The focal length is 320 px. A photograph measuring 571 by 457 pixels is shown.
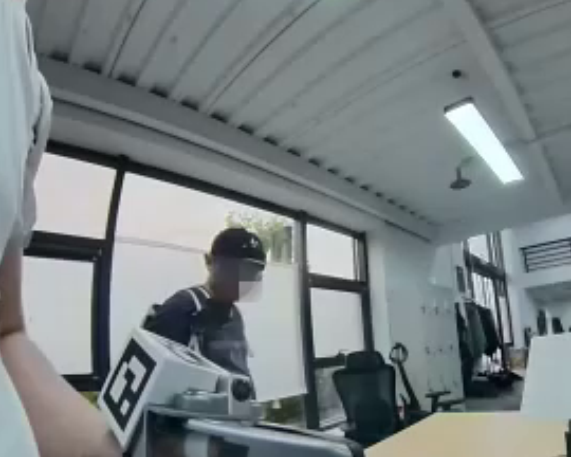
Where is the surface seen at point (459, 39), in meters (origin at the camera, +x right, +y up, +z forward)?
(0.893, 1.189, 1.657)

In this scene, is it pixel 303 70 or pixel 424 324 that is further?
pixel 424 324

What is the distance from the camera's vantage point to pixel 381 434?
1.88 meters

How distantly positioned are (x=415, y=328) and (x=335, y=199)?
1.54m

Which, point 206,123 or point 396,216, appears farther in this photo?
point 396,216

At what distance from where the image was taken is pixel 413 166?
2997mm

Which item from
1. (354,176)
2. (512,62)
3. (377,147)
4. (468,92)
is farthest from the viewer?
(354,176)

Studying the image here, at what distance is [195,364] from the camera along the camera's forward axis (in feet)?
0.73

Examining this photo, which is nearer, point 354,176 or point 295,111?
point 295,111

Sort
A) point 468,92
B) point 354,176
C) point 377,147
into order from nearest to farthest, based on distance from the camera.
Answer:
1. point 468,92
2. point 377,147
3. point 354,176

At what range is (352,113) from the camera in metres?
2.44

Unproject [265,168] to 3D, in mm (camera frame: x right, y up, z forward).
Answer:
(-173, 496, 2859)

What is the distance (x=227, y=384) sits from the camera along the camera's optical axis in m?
0.23

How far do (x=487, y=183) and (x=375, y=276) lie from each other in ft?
5.46

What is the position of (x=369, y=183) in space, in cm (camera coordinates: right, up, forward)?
(84.2, 49.9, 338.2)

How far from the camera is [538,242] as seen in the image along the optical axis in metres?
4.09

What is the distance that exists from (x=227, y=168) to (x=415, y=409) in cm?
238.4

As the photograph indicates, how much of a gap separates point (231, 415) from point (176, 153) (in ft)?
8.23

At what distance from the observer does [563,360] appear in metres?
0.39

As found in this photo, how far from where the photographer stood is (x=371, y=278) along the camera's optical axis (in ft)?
11.69

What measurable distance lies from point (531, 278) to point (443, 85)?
3.82 meters

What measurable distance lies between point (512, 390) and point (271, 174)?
4.15 metres

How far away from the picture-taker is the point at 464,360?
3.46 meters
